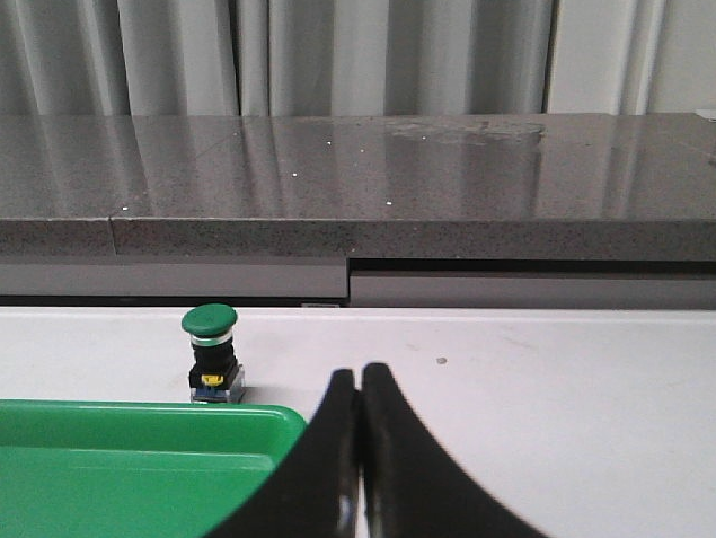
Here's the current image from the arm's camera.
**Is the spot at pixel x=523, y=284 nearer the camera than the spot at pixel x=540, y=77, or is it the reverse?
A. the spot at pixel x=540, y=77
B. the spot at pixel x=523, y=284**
B

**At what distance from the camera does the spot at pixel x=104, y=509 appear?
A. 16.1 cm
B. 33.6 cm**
B

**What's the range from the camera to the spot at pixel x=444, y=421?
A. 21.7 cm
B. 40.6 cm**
B

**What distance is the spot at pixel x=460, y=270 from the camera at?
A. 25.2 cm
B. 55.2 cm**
B

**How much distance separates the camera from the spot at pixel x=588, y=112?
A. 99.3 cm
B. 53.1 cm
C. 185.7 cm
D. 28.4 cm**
A

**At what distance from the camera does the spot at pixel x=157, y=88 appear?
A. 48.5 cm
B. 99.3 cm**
B

